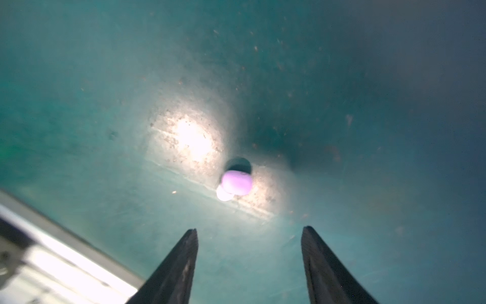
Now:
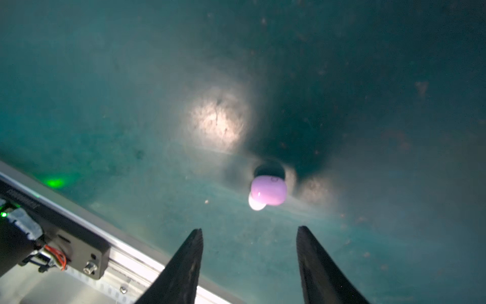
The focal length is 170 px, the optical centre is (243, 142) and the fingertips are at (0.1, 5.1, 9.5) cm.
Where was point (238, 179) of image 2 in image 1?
[209, 172]
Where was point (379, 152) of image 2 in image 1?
[321, 161]
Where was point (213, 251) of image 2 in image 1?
[168, 248]
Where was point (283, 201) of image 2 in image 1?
[248, 195]
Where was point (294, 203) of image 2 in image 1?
[255, 199]
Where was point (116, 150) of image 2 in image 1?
[84, 126]
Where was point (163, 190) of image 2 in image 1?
[128, 177]
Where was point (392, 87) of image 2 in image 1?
[332, 115]
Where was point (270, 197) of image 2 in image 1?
[240, 190]
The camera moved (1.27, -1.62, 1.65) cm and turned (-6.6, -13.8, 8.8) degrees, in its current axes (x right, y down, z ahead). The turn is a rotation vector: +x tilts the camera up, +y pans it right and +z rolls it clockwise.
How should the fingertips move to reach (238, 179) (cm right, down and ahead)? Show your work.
Same point in image 1: (209, 172)
Lens distortion: small
Corrected for the turn = (209, 172) rotated by (6.6, 13.8, -8.8) degrees = (254, 153)
Shift in y = 153 − 179 = -26 px
Pixels from centre = 153 − 142 = 11 px
Depth = (focal length × move down − pixels from centre × move ahead) / shift = (170 × (-1.62) − 11 × 1.65) / (-26) = (-275.4 − 18.15) / (-26) = -293.55 / (-26) = 11.3 cm
Right of the camera ≈ -0.4 cm
Down from the camera ≈ 2.3 cm
From the fingertips = (right, down, depth) − fingertips = (-0.4, 2.3, 11.3) − (0.1, 5.1, 9.5) = (-0.5, -2.8, 1.8) cm
Is that point where the fingertips would close? no
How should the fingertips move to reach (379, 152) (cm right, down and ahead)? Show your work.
Same point in image 1: (321, 161)
Lens distortion: small
Corrected for the turn = (321, 161) rotated by (6.6, 13.8, -8.8) degrees = (378, 125)
Shift in y = 125 − 152 = -27 px
Pixels from centre = 125 − 142 = -17 px
Depth = (focal length × move down − pixels from centre × move ahead) / shift = (170 × (-1.62) − (-17) × 1.65) / (-27) = (-275.4 − (-28.05)) / (-27) = -247.35 / (-27) = 9.2 cm
Right of the camera = (x − centre x) × depth / focal length = (379 − 243) × 9.2 / 170 = 7.4 cm
Down from the camera = (y − centre y) × depth / focal length = (152 − 142) × 9.2 / 170 = 0.5 cm
From the fingertips = (right, down, depth) − fingertips = (7.4, 0.5, 9.2) − (0.1, 5.1, 9.5) = (7.3, -4.6, -0.3) cm
Is that point where the fingertips would close? no
